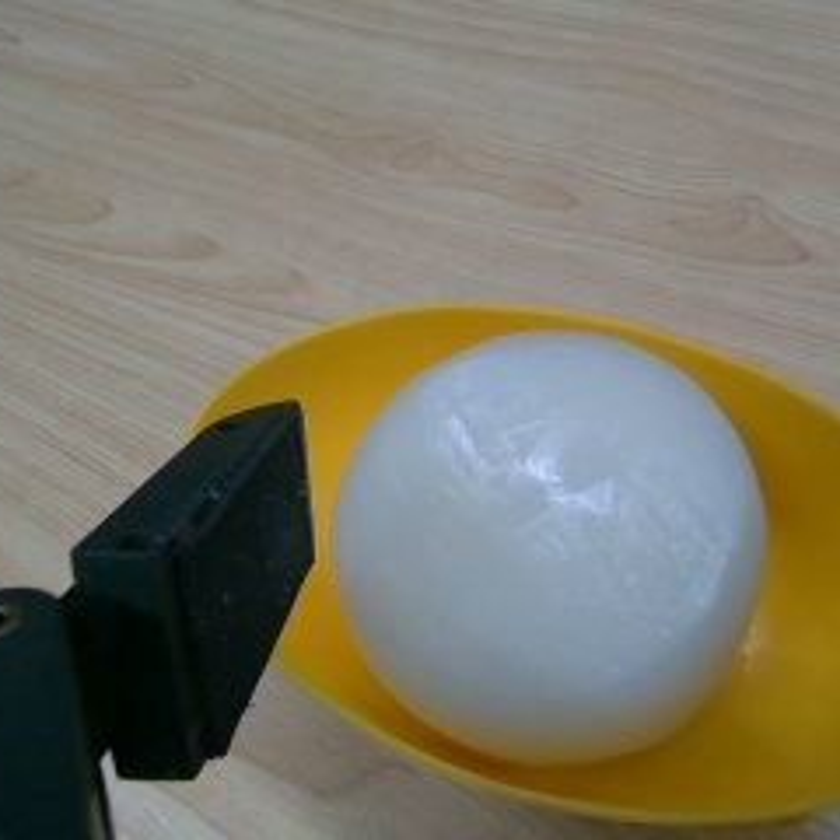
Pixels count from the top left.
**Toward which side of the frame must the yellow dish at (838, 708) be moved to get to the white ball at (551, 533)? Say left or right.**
left

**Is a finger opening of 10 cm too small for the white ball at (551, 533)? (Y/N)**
N

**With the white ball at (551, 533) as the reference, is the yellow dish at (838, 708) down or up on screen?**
down

